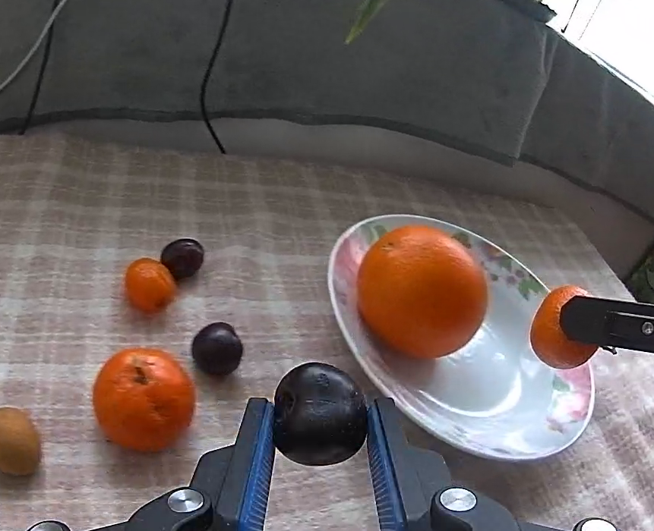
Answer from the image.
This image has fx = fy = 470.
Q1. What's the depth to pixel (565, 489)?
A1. Looks like 21.8 cm.

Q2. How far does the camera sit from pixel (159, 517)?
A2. That's 6.9 cm.

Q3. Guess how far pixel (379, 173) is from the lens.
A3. 42.4 cm.

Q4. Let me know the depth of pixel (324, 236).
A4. It's 32.1 cm away.

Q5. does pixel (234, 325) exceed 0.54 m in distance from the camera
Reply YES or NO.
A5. NO.

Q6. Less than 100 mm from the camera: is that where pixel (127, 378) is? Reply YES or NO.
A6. NO.

